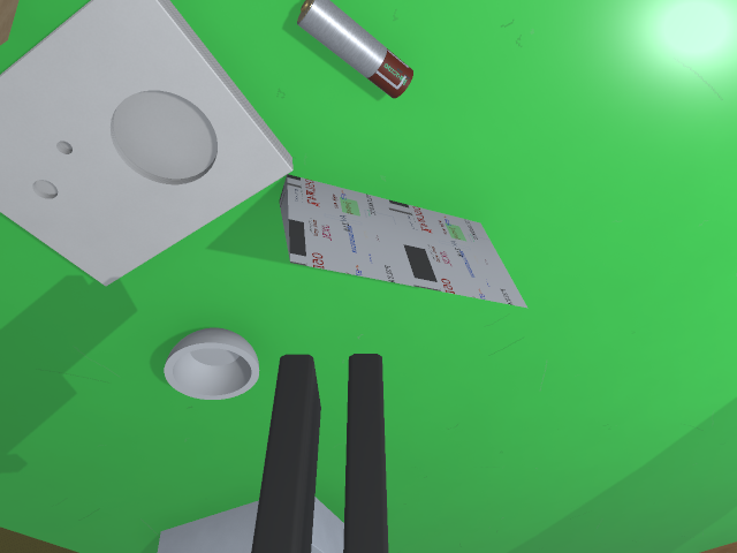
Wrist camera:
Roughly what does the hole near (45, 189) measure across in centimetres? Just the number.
1.0
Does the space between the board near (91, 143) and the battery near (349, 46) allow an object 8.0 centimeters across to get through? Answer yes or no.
No.
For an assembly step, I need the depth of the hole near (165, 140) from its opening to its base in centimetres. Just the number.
0.5
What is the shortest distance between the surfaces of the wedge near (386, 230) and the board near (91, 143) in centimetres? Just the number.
0.6
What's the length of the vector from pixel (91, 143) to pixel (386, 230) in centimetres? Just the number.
13.2
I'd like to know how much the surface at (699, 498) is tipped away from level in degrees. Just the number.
0
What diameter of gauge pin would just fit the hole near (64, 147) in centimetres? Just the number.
0.6
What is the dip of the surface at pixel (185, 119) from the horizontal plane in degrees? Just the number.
0
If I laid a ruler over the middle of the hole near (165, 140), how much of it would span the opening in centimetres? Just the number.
4.2
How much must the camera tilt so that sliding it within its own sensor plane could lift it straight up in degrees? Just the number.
48
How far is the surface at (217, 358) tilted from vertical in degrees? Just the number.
90
